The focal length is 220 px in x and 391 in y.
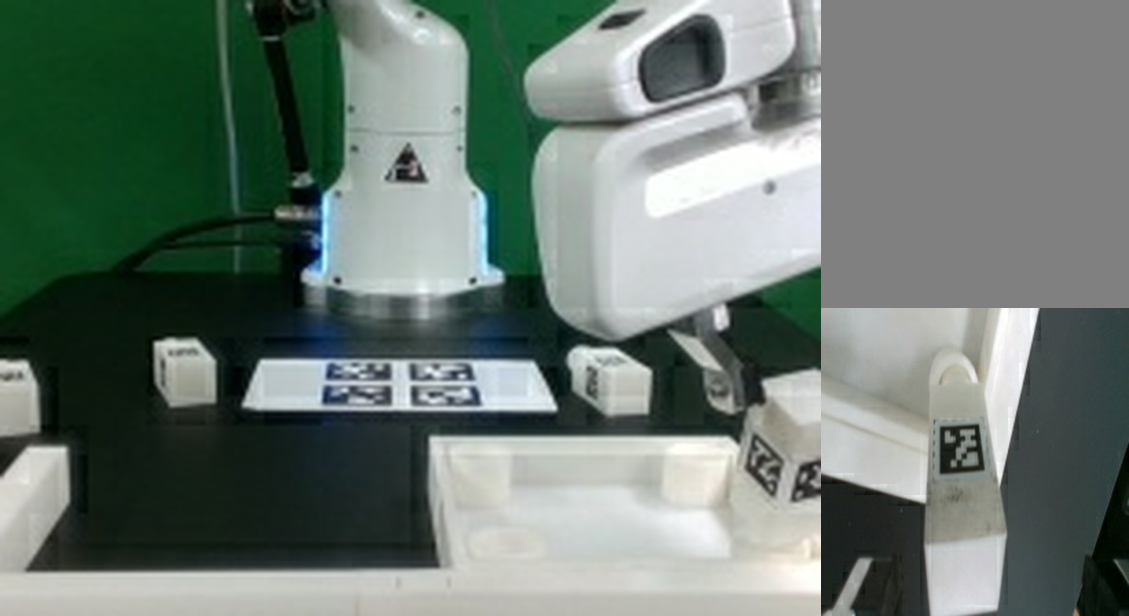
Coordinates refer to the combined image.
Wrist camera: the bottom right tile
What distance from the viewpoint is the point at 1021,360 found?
0.496 feet

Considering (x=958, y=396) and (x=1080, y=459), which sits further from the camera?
(x=1080, y=459)

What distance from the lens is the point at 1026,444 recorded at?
201mm

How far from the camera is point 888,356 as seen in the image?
153mm

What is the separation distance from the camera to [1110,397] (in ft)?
0.70

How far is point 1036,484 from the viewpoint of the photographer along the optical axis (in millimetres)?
213

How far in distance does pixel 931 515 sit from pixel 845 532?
0.425 feet

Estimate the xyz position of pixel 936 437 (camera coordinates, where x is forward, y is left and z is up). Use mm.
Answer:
(104, 19, 6)

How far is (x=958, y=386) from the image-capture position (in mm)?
125

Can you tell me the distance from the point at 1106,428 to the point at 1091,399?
29mm

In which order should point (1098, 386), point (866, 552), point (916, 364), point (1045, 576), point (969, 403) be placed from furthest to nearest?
point (1045, 576)
point (1098, 386)
point (866, 552)
point (916, 364)
point (969, 403)

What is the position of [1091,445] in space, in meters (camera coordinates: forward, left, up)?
(0.221, -0.115, 0.008)

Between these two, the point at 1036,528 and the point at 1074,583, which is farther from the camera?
the point at 1074,583

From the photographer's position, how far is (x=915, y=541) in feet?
0.63

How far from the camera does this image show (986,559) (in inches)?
3.28

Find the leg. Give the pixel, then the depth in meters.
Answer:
[958,459], 0.098 meters

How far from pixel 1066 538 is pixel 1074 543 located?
0.01m

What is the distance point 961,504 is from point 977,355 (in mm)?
99
